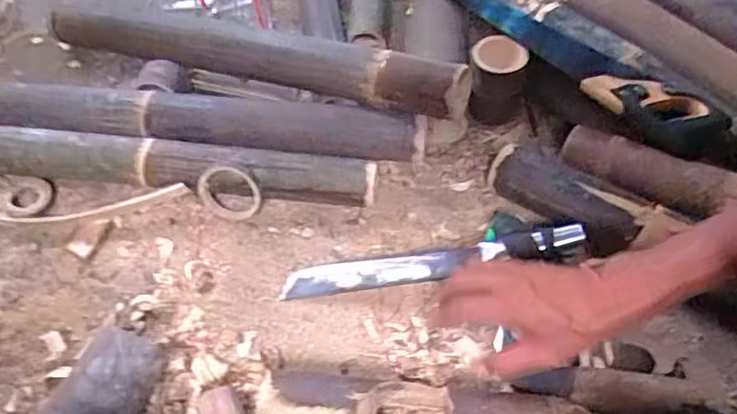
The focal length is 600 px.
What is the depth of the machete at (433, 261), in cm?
65.5
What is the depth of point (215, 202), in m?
0.695
